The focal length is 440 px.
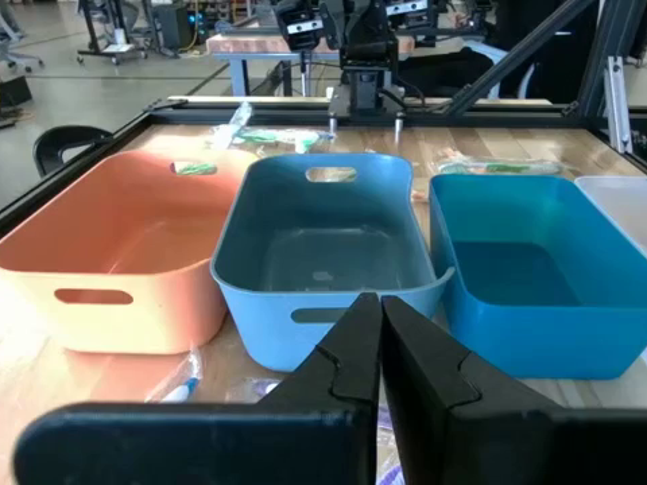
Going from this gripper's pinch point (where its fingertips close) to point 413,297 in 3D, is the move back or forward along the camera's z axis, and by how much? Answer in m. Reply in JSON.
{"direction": "forward", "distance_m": 0.142}

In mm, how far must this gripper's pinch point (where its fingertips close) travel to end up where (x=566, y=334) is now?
201

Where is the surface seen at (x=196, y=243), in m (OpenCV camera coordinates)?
(-0.124, 0.001, 0.432)

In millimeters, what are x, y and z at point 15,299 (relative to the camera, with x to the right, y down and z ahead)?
(-260, 49, 376)

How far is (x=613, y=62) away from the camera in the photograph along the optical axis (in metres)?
0.642

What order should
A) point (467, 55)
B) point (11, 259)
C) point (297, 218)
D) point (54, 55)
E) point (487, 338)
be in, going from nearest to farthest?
1. point (487, 338)
2. point (11, 259)
3. point (297, 218)
4. point (467, 55)
5. point (54, 55)

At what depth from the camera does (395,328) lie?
84 mm

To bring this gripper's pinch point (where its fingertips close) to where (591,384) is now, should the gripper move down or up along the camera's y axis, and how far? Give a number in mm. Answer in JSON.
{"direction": "down", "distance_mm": 75}

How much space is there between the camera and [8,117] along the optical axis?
12.263 feet

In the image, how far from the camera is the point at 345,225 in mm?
443

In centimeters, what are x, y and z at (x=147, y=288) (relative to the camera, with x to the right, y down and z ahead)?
(-10.6, 2.8, 26.8)

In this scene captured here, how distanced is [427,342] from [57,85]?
211.36 inches

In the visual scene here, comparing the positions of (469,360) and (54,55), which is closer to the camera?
(469,360)

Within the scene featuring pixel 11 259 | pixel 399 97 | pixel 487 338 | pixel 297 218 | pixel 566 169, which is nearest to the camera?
pixel 487 338

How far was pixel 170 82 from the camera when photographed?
4387 mm

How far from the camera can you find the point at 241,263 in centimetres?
33.1

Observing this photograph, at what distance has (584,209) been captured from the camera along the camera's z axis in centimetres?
35.4

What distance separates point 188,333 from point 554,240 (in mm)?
329

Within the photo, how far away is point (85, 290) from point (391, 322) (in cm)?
25.3

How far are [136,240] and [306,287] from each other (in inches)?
7.28

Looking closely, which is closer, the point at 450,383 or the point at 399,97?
the point at 450,383

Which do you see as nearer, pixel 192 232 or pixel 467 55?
pixel 192 232

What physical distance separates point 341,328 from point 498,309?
0.192m

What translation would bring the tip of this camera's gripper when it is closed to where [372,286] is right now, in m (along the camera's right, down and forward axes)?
(0.027, 0.017, 0.258)

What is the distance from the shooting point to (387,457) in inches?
9.44

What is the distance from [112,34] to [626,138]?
18.505ft

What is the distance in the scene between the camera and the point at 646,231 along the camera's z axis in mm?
405
